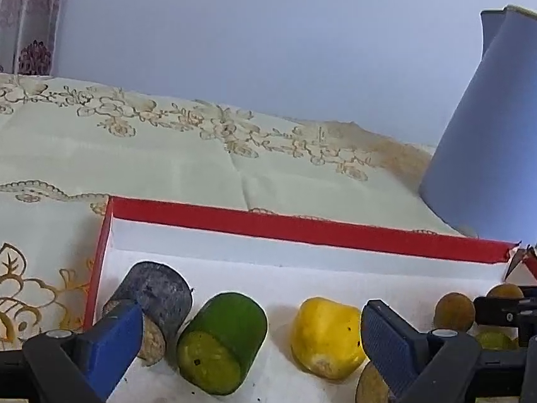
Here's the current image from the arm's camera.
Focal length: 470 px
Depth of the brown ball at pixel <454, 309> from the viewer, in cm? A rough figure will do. Close to 27 cm.
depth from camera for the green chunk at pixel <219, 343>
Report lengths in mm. It's about 190 mm away.
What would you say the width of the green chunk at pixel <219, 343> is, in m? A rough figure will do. 0.03 m, roughly.
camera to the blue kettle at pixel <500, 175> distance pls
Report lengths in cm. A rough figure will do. About 41 cm from the camera.
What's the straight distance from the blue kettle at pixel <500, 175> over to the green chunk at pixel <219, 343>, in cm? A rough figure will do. Just about 34 cm.
